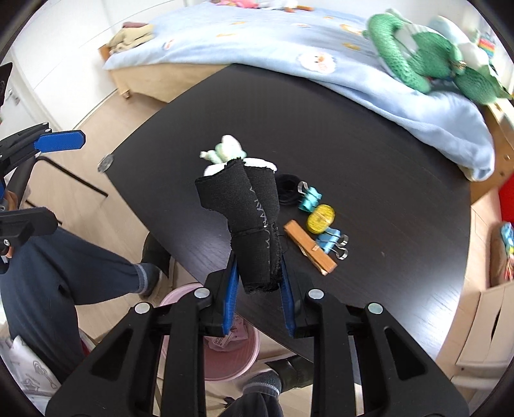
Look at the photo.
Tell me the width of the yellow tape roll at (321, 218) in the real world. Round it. 2 cm.
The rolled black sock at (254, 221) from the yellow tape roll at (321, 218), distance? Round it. 11 cm.
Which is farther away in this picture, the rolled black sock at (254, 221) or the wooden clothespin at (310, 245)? The wooden clothespin.
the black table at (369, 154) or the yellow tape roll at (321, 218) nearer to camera The yellow tape roll.
